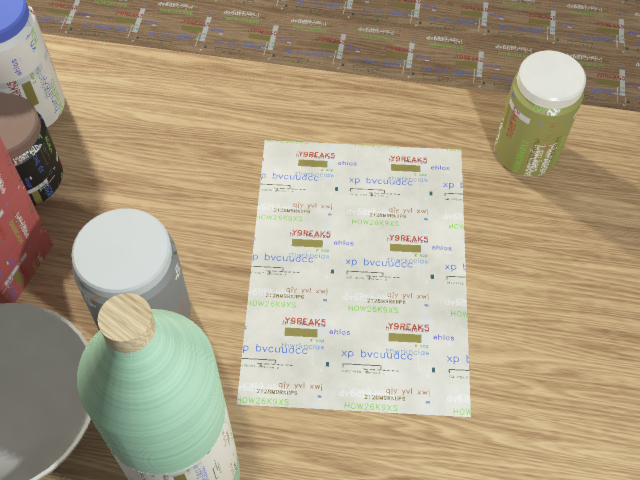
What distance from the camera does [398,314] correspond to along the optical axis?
847mm

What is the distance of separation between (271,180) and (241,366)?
0.209m

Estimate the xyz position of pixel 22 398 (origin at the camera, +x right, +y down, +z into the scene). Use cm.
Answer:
(-26.6, 14.2, 79.6)

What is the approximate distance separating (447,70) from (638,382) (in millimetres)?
1245

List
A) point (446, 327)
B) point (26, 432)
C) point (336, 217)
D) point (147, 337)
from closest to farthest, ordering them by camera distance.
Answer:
point (147, 337) < point (26, 432) < point (446, 327) < point (336, 217)

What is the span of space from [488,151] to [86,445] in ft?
1.643

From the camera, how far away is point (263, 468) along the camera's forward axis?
2.525 feet

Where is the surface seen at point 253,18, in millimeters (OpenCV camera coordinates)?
(-152, -505, 2026)

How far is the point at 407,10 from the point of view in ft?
6.707

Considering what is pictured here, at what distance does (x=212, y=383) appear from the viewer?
1.842 ft

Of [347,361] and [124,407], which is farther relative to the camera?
[347,361]

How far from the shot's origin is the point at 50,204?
90.7cm

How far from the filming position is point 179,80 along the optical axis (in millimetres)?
993

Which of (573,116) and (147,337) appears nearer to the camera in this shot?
(147,337)

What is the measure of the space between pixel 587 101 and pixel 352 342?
1272 mm

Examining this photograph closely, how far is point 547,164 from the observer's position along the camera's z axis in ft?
2.989

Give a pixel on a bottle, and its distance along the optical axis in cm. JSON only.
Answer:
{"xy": [156, 394], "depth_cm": 52.9}

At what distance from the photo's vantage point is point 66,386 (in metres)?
0.796
